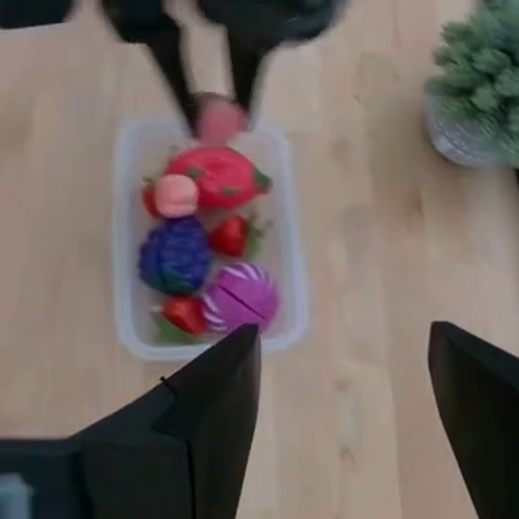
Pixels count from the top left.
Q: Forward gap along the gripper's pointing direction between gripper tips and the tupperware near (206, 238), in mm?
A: Approx. 216 millimetres.
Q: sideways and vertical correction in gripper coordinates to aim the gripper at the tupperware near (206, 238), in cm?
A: Go 7.5 centimetres left and 4.3 centimetres down.
